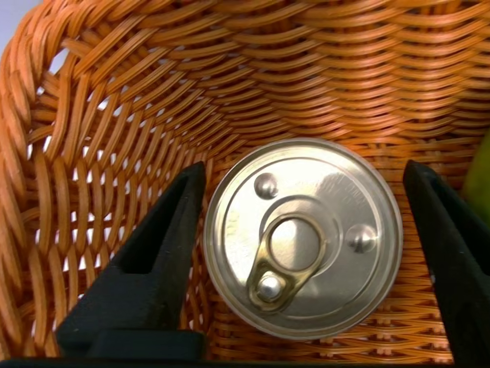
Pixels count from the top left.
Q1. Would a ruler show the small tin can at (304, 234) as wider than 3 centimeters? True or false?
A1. True

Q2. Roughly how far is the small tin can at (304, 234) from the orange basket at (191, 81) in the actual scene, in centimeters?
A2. About 7 centimeters

